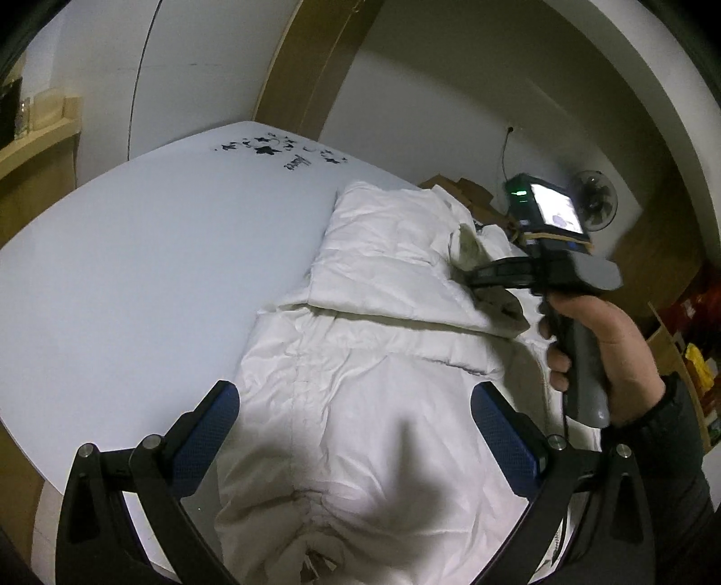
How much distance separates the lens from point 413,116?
1.55 m

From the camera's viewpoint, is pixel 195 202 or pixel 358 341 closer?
pixel 358 341

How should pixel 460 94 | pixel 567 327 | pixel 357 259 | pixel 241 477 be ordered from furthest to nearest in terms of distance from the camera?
pixel 460 94 → pixel 357 259 → pixel 567 327 → pixel 241 477

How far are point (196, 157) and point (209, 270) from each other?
29.1 centimetres

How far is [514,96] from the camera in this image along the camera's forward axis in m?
1.27

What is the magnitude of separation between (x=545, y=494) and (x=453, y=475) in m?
0.11

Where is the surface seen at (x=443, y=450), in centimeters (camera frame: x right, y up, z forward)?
(5.4, -8.9, 14.8)

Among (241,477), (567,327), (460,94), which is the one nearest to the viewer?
(241,477)

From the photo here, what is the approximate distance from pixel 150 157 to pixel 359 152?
1.73 metres

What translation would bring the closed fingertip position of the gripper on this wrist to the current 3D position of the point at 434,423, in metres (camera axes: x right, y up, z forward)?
(0.051, -0.040, 0.030)

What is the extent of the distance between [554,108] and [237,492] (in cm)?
236.1

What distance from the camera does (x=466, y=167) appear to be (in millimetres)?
1686

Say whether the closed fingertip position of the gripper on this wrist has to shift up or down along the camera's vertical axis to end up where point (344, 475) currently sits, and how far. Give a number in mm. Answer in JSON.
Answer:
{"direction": "down", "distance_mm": 51}

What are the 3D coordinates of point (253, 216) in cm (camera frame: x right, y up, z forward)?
(-12.0, 10.5, 30.4)

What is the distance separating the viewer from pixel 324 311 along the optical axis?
0.20m

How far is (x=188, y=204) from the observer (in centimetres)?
27.5

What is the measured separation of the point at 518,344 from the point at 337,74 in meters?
1.76

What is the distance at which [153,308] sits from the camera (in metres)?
0.18

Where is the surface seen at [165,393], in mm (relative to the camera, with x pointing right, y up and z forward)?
(-122, -57, 143)

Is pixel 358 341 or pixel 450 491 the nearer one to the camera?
pixel 450 491

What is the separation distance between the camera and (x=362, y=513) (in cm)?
10.8

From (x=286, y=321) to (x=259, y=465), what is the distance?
95mm

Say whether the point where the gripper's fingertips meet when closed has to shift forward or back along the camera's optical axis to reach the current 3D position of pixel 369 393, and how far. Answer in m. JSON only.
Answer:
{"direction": "forward", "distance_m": 0.032}

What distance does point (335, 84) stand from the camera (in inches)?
53.00

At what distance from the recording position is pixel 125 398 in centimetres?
12.7

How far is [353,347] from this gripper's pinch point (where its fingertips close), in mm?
60

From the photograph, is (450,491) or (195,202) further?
(195,202)
